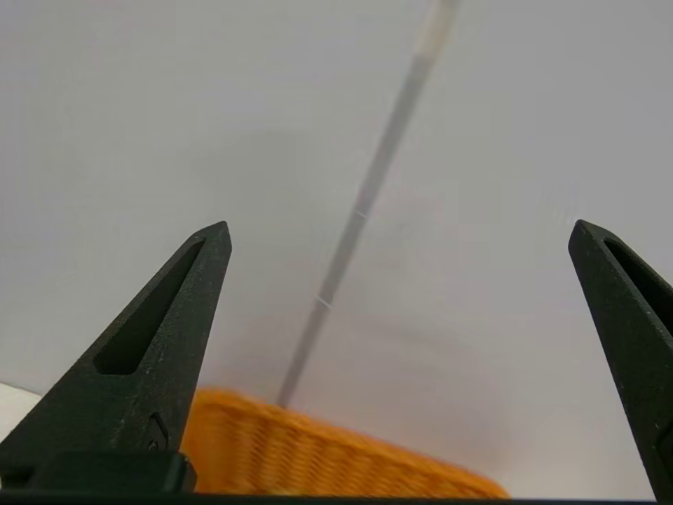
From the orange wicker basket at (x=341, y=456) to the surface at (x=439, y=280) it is 7.1 inches.
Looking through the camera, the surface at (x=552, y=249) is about 10.8 inches away.
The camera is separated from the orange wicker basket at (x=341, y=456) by 14.6 inches.
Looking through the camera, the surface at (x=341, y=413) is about 14.7 inches away.
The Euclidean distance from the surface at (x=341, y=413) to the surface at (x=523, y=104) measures 10.6 inches.
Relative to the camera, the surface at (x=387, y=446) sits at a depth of 14.8 inches.
